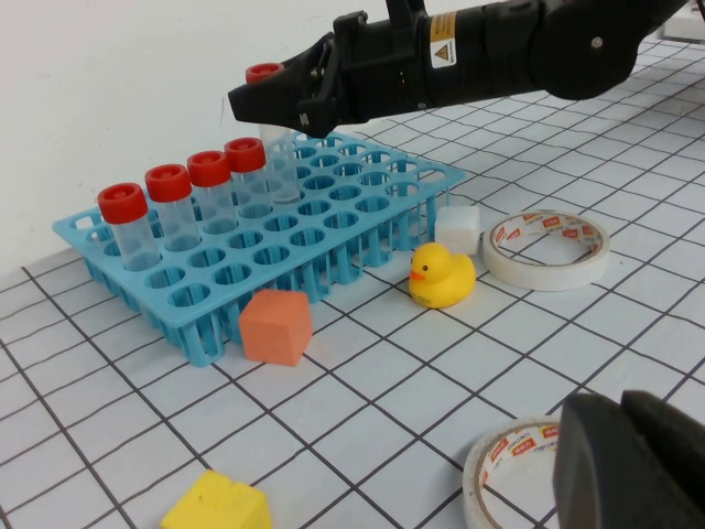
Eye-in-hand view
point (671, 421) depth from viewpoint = 10 cm
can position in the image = Can not visible
